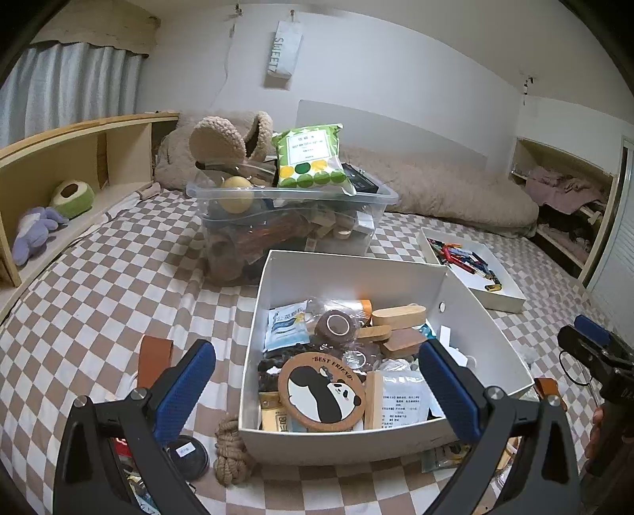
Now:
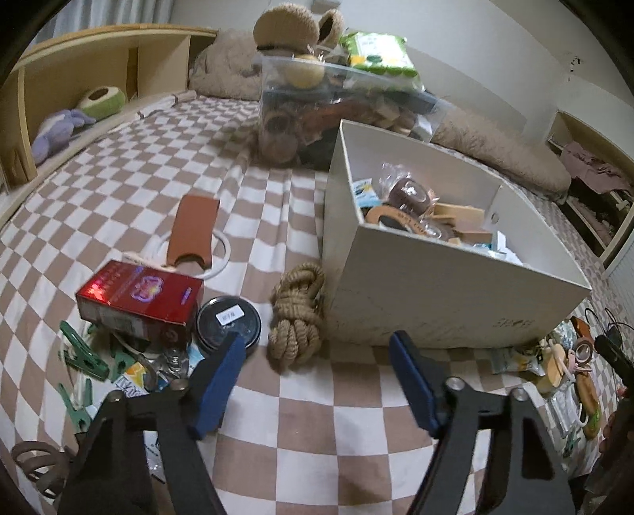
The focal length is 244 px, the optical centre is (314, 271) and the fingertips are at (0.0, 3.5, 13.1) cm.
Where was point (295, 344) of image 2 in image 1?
[229, 473]
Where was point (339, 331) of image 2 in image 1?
[265, 461]
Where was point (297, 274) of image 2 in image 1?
[229, 423]
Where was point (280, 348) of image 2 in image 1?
[220, 475]
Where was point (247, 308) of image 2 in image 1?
[197, 444]
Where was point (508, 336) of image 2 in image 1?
[432, 445]
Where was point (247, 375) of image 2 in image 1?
[202, 487]
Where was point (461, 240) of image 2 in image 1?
[388, 359]
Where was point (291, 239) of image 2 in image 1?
[232, 376]
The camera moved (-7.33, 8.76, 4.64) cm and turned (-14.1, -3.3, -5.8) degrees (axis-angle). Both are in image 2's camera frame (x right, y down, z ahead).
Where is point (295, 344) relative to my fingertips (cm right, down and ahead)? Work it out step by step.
Match in image 1: (229, 473)
Lens distortion: too large to triangulate
Estimated depth: about 15.8 cm
Right of the camera: about -1.3 cm
Down from the camera: about 4.9 cm
From the fingertips = (right, down, depth) - fingertips = (-1.3, 4.9, 15.8) - (0.0, 3.5, 13.1) = (-1.3, 1.4, 2.7) cm
Would closing now pinch that exact spot? no
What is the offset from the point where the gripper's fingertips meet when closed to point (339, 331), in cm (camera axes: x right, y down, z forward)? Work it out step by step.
Match in image 1: (265, 461)
Lens distortion: too large to triangulate
Estimated depth: about 18.2 cm
Right of the camera = (x - centre x) * depth / focal length = (339 - 314) * 18.2 / 244 = 1.9 cm
Down from the camera = (y - centre y) * depth / focal length = (331 - 271) * 18.2 / 244 = 4.5 cm
From the fingertips = (right, down, depth) - fingertips = (1.9, 4.5, 18.2) - (0.0, 3.5, 13.1) = (1.9, 1.0, 5.1) cm
Would closing now pinch that exact spot? no
